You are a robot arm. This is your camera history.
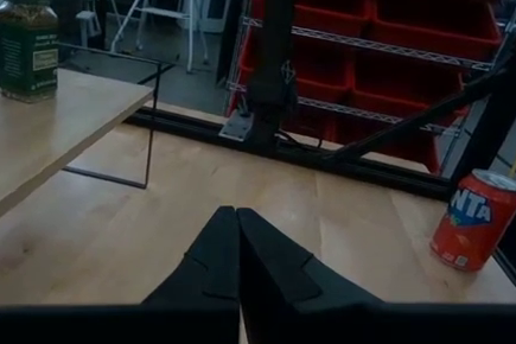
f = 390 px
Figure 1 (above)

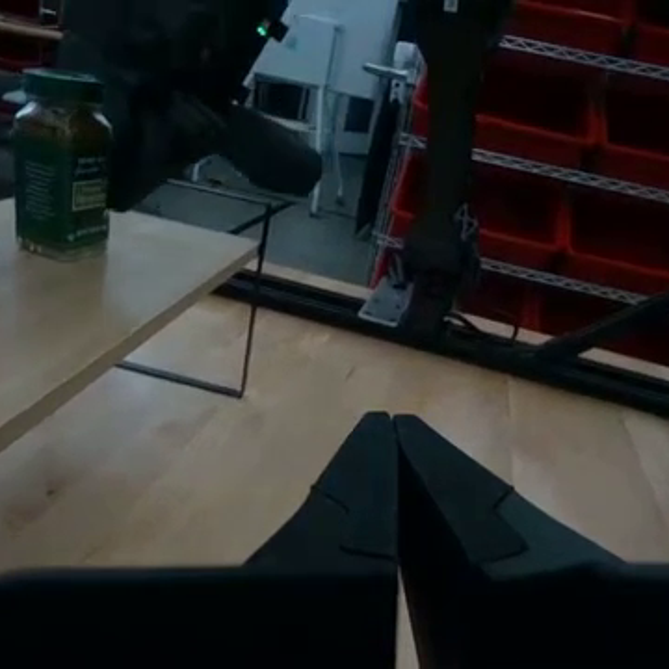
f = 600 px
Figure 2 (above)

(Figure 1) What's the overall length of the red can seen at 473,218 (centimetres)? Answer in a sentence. In the real world, the longest dimension of the red can seen at 473,218 is about 13.5 cm.
